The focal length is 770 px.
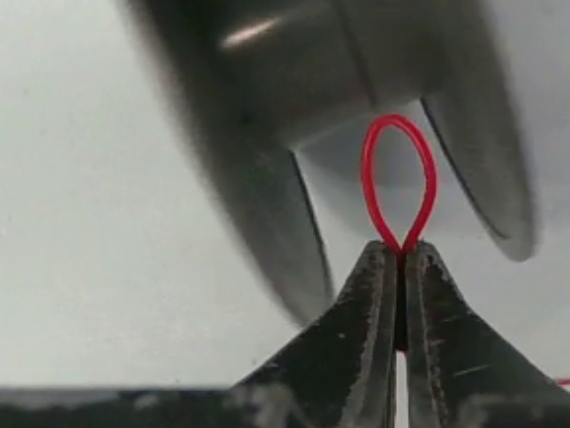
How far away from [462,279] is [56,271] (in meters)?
0.179

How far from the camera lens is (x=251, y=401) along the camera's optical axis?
1.41 inches

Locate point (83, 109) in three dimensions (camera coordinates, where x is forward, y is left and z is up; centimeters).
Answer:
(36.0, 8.8, 4.7)

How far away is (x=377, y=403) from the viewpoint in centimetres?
7.7

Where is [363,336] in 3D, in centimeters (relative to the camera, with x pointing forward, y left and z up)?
(9.6, -1.0, -1.5)

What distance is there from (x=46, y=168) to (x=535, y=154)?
0.220 meters

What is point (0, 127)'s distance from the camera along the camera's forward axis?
1.188 feet

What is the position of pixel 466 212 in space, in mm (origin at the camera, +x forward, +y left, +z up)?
(344, -82, 1)

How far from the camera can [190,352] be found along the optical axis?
0.351 meters

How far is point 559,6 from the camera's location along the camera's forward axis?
346 millimetres

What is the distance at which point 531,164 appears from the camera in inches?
13.51

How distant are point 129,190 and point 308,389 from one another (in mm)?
286

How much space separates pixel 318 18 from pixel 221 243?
0.159m

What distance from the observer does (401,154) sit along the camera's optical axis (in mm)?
349

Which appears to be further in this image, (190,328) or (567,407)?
(190,328)

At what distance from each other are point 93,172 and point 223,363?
10.2cm

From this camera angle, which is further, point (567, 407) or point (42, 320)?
point (42, 320)

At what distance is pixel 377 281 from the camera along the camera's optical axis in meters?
0.118

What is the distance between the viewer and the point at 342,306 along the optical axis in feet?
0.353

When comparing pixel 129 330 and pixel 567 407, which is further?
pixel 129 330

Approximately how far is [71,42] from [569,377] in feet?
0.887
